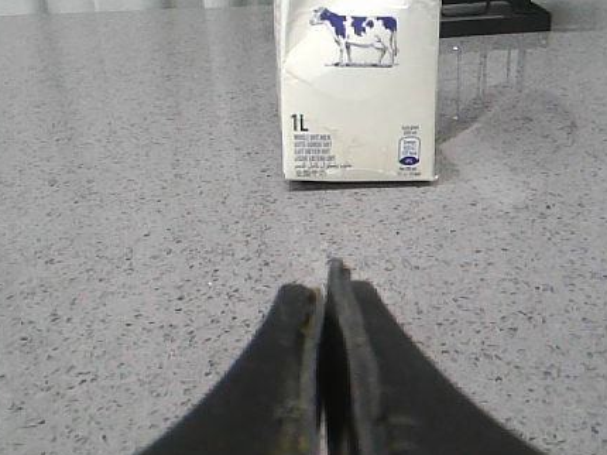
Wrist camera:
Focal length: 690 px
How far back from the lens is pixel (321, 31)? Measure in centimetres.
Somewhere near 30.2 centimetres.
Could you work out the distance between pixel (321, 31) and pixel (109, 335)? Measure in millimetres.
roughly 155 millimetres
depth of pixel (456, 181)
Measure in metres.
The depth is 0.341 metres.
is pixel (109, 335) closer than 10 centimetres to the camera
no
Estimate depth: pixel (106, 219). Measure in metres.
Pixel (106, 219) sits about 0.329 metres away.
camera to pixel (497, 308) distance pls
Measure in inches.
Its depth is about 9.9 inches.
